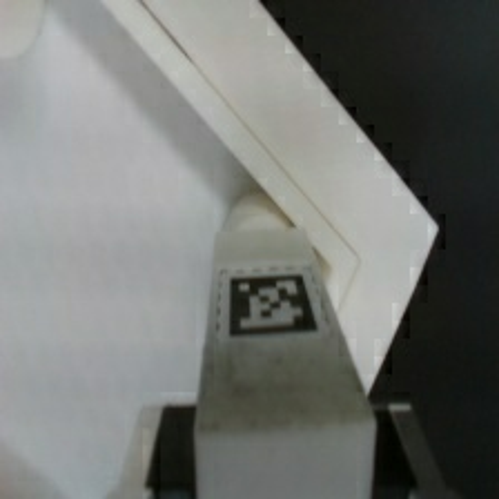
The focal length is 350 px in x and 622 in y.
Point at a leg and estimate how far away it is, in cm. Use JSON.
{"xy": [272, 312], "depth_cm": 8.0}
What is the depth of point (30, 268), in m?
0.148
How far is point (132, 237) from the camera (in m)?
0.148
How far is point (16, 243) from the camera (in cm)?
14.6
